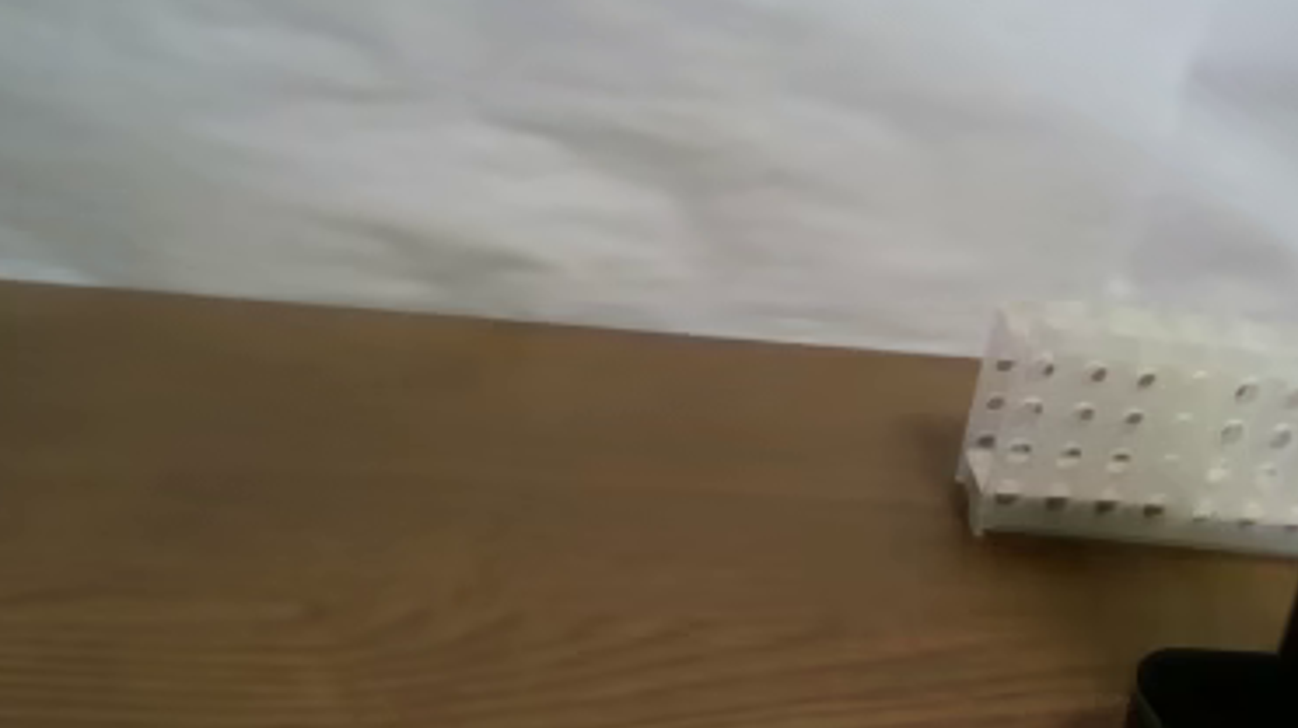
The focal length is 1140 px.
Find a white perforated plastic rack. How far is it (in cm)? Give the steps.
Pixel: (1156, 414)
Edge pixels: (1160, 539), (1175, 315)
Span in the image = sqrt((1175 - 1160)**2 + (539 - 315)**2) = 225 px
Physical span ~ 9.9 cm
Depth = focal length * physical span / span in the image = 1140 * 9.9 / 225 = 50.2 cm
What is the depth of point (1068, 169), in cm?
60.8
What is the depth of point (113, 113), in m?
0.545
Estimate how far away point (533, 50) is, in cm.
54.9
